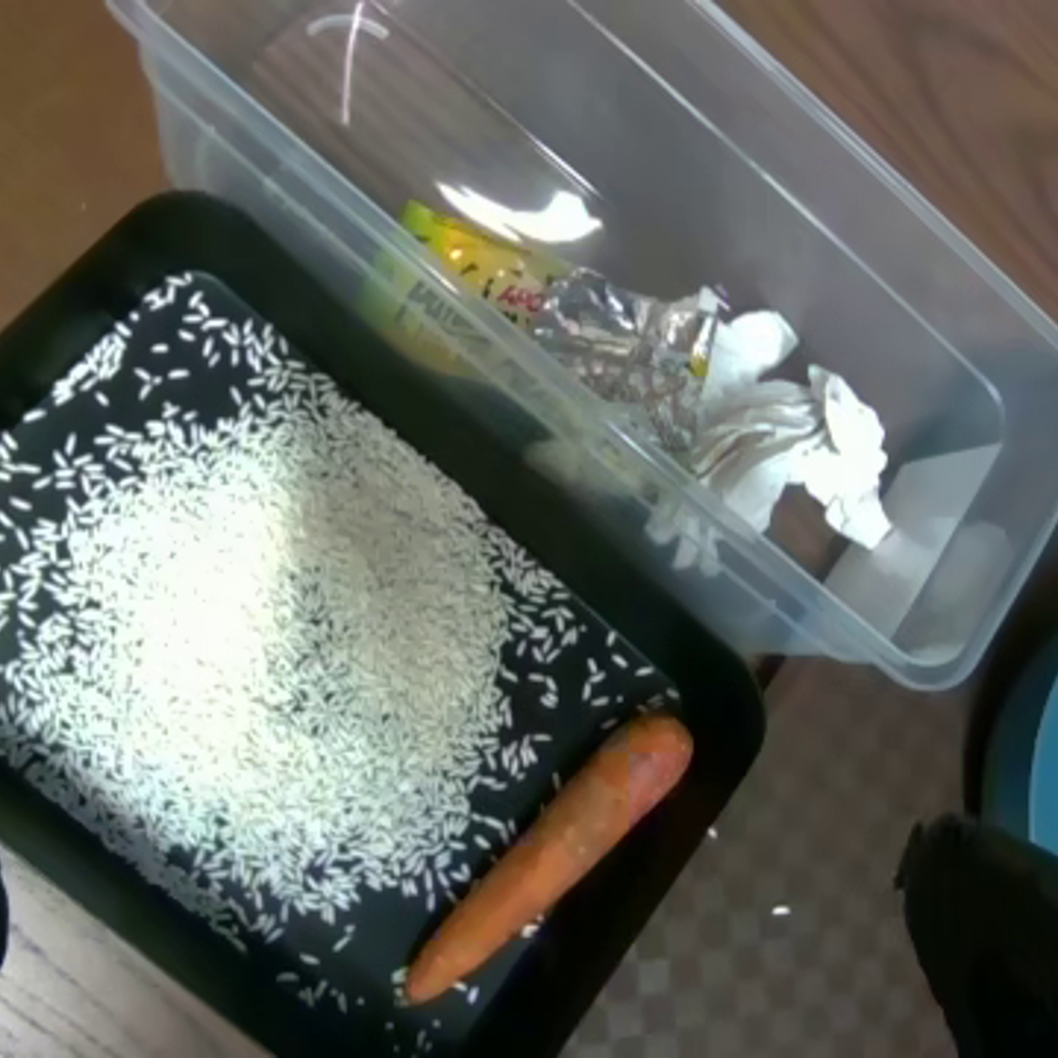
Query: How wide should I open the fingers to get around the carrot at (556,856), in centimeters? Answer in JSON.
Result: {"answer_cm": 2.3}
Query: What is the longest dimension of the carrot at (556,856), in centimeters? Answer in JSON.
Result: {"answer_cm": 12.9}
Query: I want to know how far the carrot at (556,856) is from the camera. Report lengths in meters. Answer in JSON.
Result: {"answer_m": 0.315}
